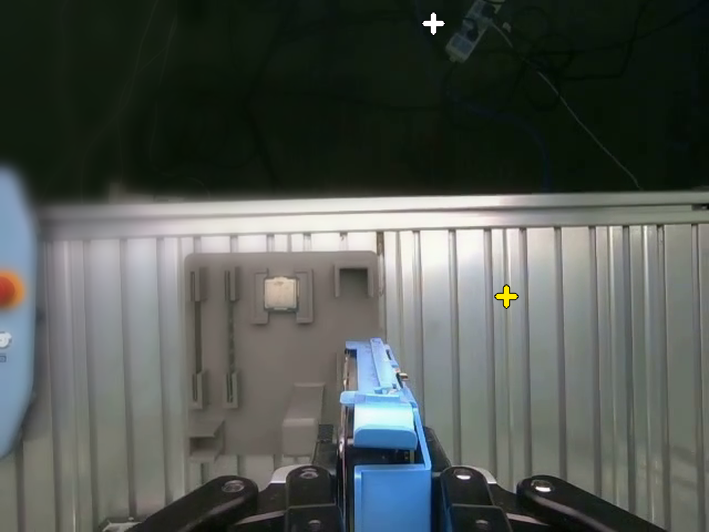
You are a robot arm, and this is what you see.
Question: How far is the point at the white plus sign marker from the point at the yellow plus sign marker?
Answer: 1.119m.

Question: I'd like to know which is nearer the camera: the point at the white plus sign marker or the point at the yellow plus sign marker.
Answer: The point at the yellow plus sign marker.

